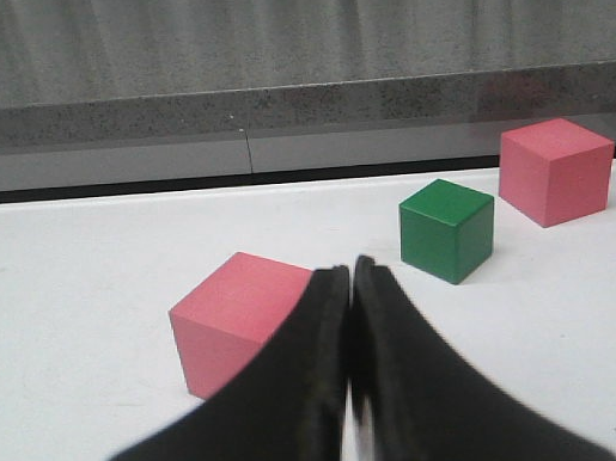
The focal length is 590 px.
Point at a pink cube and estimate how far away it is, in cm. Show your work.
Position in the image: (238, 319)
Opposite edges: (181, 361), (291, 265)
Apparent span = sqrt((291 - 181)^2 + (361 - 265)^2) = 146 px
Real span: about 7.8 cm
Depth = focal length * real span / apparent span = 590 * 7.8 / 146 = 31.5 cm
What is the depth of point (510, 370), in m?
0.338
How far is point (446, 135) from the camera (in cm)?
55.1
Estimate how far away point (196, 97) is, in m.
0.521
